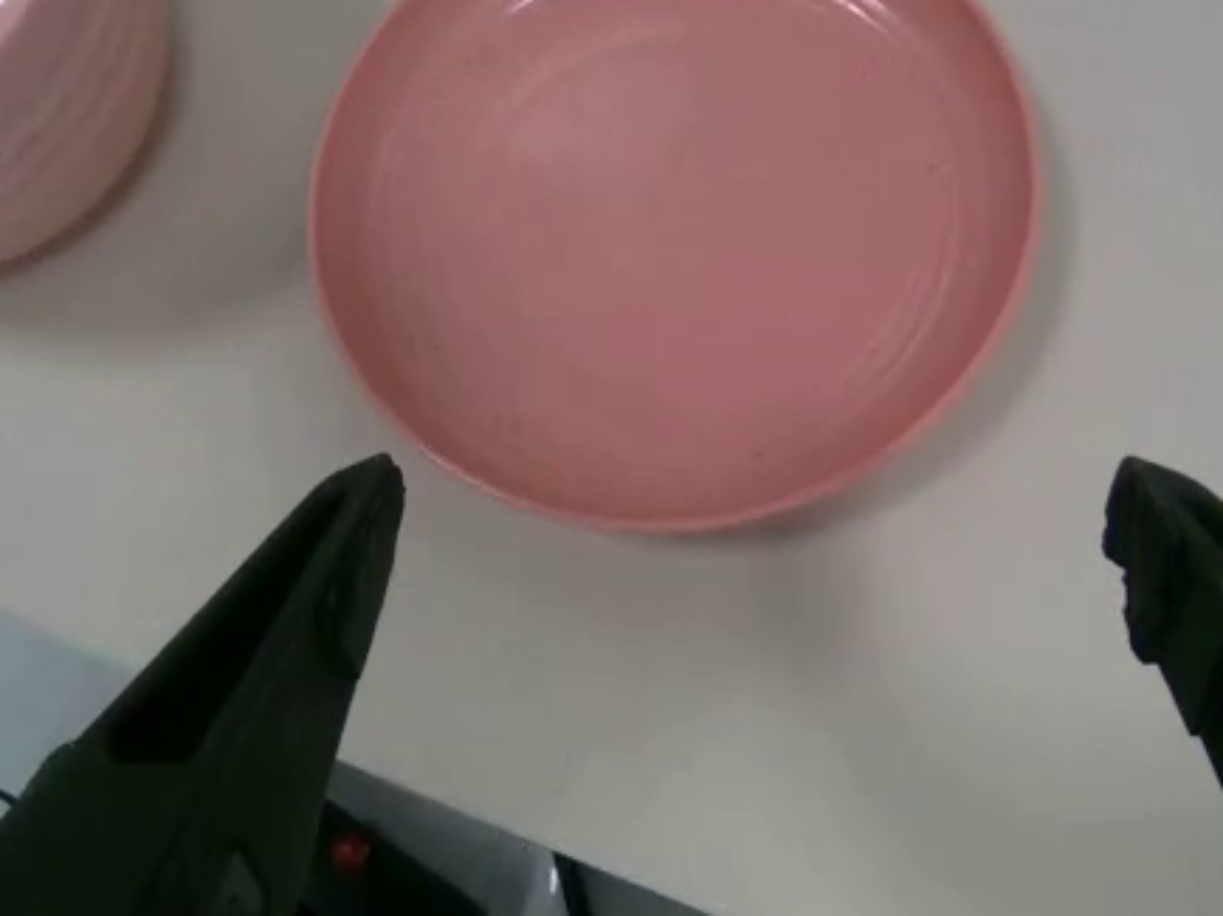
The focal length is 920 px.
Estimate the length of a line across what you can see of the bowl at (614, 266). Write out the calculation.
True span ≈ 16.5 cm
Edge pixels: (314, 266), (1027, 266)
Apparent span = 1027 − 314 = 713 px
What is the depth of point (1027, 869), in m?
0.190
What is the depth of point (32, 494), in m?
0.233
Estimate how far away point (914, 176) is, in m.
0.220
